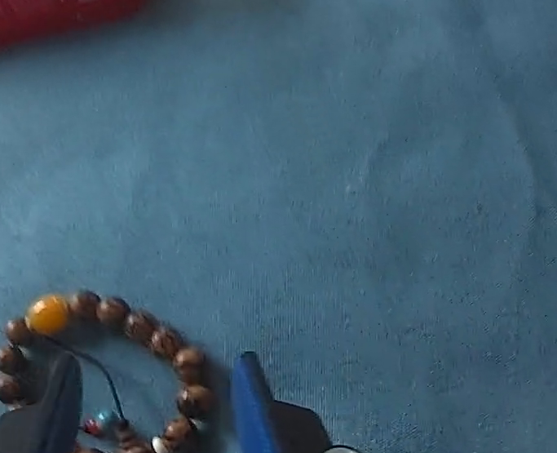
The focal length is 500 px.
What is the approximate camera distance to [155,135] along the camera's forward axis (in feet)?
0.670

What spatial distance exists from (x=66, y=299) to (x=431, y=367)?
0.430 ft

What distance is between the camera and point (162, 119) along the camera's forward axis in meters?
0.207

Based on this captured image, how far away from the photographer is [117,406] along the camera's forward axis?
0.498 feet

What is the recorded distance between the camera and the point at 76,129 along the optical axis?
212 mm

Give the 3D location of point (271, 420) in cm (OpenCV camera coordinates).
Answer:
(0.0, 3.7, 9.3)

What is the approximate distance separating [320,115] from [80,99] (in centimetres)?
11.4

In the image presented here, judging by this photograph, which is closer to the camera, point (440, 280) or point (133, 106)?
point (440, 280)

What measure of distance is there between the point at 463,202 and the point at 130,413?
0.137 meters

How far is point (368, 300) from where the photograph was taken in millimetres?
163

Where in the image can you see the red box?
(11, 9)

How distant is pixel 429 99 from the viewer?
19.7cm

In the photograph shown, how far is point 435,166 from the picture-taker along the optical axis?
18.3 centimetres

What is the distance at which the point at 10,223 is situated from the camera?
192 millimetres

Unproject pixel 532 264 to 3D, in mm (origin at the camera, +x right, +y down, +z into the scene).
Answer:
(91, 12, 162)

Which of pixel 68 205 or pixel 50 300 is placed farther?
pixel 68 205

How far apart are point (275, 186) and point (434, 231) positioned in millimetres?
60

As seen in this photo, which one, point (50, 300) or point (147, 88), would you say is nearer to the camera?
point (50, 300)
